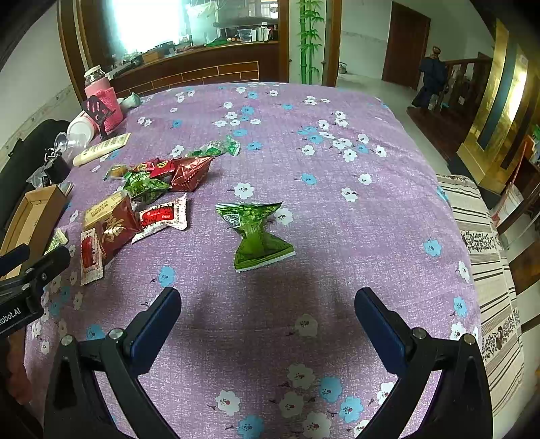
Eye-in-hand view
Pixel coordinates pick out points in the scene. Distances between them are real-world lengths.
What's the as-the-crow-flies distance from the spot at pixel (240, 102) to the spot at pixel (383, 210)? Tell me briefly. 32.4cm or so.
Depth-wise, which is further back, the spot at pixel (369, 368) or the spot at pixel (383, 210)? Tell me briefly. The spot at pixel (383, 210) is the more distant one.
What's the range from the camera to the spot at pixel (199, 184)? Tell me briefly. Depth: 23.1cm.
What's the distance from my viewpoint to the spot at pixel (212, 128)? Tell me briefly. Close to 30.7cm.
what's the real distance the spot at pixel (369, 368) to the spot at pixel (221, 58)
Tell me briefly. Approximately 117.3cm.
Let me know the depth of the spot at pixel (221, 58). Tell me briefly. Somewhere near 75.1cm.
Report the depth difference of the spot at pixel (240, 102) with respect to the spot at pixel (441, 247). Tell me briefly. That's about 18.9cm.
